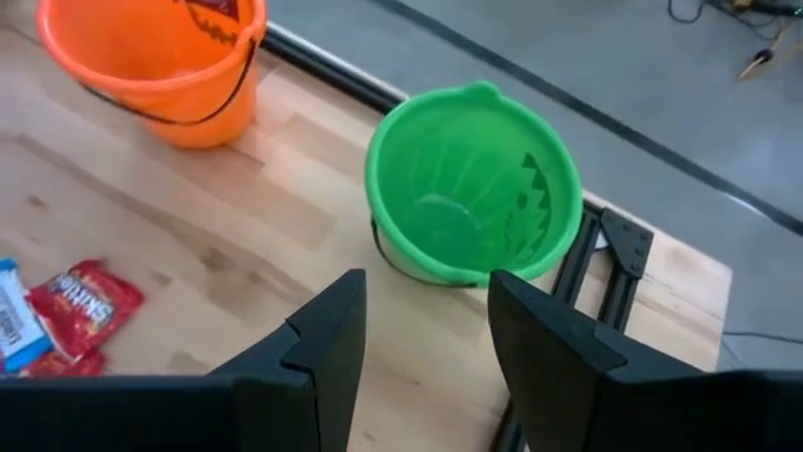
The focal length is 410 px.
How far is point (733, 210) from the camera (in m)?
1.603
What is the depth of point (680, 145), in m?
1.692
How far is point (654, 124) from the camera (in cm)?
171.5
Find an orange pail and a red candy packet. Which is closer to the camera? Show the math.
Orange pail: at (157, 54), depth ≈ 42.2 cm
Red candy packet: at (84, 301), depth ≈ 34.2 cm
Comparison: 34.2 < 42.2
Answer: red candy packet
